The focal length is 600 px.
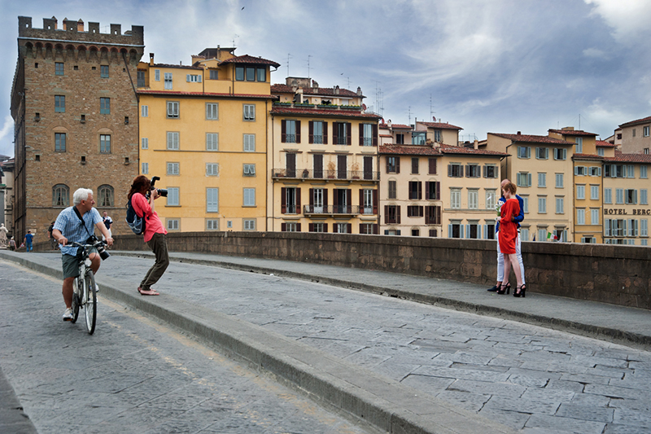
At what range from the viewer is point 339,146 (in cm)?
5656

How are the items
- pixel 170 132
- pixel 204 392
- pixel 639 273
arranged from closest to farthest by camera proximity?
pixel 204 392, pixel 639 273, pixel 170 132

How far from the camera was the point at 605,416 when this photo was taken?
389cm

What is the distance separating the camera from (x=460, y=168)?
6125 centimetres

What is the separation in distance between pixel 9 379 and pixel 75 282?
7.54 ft

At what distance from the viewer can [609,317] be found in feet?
24.1

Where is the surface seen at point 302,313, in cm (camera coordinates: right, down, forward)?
(-31, 127, 796)

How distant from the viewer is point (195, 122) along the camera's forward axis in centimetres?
5362

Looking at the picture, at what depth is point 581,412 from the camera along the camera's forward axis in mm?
3963

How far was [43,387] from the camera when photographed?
4652mm

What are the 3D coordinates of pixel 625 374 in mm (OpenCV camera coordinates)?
(2492, 1312, 5012)

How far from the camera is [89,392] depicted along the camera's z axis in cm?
448

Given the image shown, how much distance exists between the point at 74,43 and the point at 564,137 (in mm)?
51784

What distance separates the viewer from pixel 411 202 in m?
59.5

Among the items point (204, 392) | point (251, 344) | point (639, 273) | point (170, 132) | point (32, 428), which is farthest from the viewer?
point (170, 132)

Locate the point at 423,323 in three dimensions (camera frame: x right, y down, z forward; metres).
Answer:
(1.18, 1.29, 7.27)

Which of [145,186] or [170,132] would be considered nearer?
[145,186]

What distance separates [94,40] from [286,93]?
18791 mm

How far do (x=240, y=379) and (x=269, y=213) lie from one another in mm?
50293

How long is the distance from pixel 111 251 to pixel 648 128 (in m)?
72.6

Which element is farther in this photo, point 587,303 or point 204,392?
point 587,303

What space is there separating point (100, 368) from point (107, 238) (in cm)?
217

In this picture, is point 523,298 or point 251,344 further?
point 523,298
